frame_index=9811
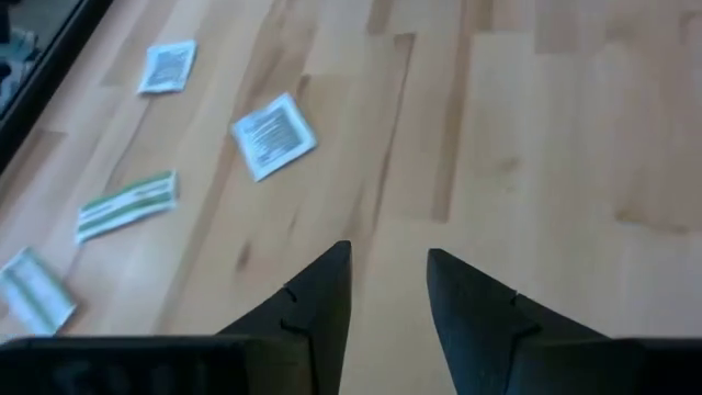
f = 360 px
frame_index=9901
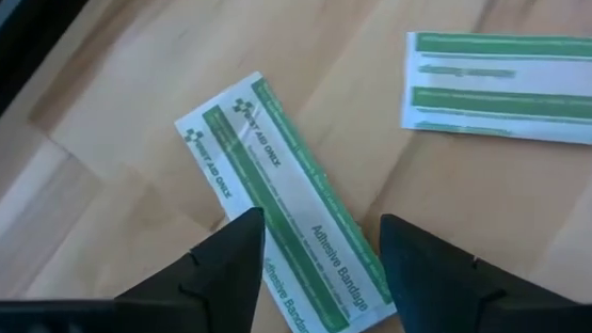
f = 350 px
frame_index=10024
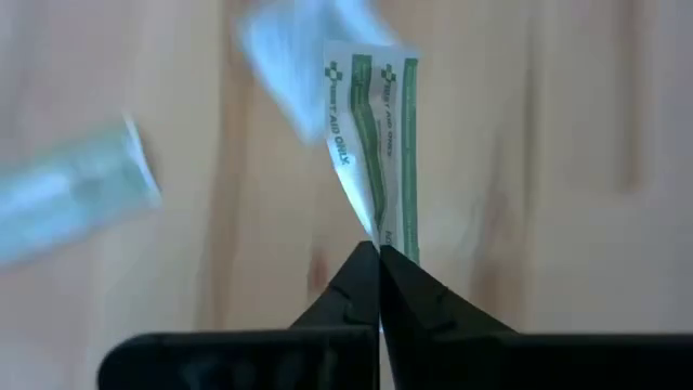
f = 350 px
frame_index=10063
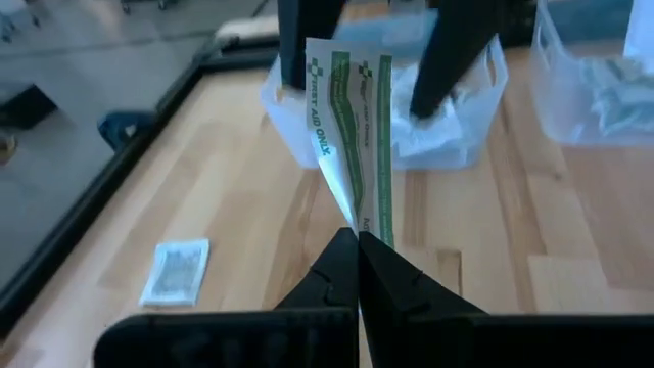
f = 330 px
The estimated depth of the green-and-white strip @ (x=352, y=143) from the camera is 102 mm.
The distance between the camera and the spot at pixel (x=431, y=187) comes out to 286 mm.
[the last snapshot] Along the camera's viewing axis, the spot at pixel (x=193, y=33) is 2922 mm out.
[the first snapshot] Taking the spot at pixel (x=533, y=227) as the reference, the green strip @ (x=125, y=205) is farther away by 73 mm.
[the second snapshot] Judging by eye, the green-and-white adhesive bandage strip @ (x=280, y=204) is 116 mm from the camera.
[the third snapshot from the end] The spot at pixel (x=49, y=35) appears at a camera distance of 139 mm.
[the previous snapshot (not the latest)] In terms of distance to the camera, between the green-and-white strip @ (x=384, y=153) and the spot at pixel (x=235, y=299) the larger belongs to the spot at pixel (x=235, y=299).
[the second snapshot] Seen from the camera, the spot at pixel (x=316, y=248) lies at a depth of 113 mm.
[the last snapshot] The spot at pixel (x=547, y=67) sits 281 mm from the camera.
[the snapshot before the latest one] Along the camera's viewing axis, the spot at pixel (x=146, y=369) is 36 mm out.
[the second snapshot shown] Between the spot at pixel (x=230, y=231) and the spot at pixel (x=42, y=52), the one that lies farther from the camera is the spot at pixel (x=42, y=52).
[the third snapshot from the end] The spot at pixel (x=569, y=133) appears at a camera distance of 113 mm.
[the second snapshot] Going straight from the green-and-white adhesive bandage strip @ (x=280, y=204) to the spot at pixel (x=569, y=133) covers 96 mm.
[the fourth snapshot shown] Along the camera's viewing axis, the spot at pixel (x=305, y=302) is 62 mm out.
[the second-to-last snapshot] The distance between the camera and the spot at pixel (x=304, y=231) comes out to 140 mm.
